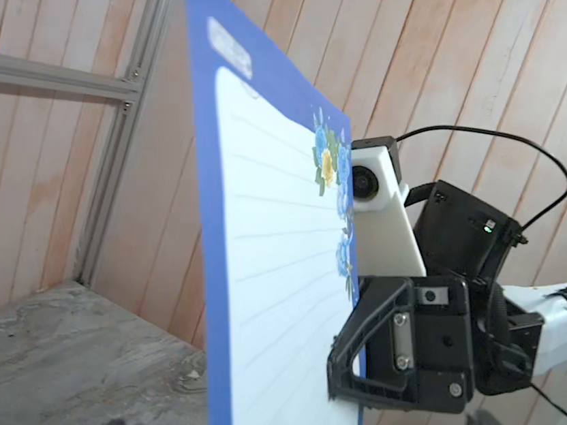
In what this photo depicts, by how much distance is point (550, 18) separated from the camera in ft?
2.232

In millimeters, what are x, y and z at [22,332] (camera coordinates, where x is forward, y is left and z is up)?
(734, 399, -169)

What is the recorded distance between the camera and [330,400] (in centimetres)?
20.4

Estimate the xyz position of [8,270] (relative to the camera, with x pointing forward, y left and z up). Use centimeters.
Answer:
(76.1, 43.9, -8.4)

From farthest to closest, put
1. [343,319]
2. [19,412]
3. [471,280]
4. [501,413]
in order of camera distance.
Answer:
1. [501,413]
2. [19,412]
3. [471,280]
4. [343,319]

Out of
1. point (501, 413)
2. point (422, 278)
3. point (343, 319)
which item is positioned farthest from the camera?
point (501, 413)

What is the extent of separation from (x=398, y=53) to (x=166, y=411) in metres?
0.634

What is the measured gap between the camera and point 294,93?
17.2 centimetres

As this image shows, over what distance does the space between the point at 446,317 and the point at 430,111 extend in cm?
56.0

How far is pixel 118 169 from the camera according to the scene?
0.884 meters

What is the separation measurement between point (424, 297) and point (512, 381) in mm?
131

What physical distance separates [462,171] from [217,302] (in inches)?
28.32

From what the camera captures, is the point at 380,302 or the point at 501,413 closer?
the point at 380,302

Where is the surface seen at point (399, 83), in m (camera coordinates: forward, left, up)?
(0.758, -0.198, 0.207)

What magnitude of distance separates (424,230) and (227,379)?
0.263 metres

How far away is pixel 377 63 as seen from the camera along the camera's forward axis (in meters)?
0.762

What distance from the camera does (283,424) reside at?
15.0 centimetres

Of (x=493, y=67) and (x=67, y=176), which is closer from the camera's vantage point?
(x=493, y=67)

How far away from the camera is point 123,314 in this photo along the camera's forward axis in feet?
2.839

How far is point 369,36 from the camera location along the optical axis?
75.9 cm

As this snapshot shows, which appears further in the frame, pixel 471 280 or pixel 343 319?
pixel 471 280

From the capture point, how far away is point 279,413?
14.7 centimetres

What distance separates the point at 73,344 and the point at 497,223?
66.9cm
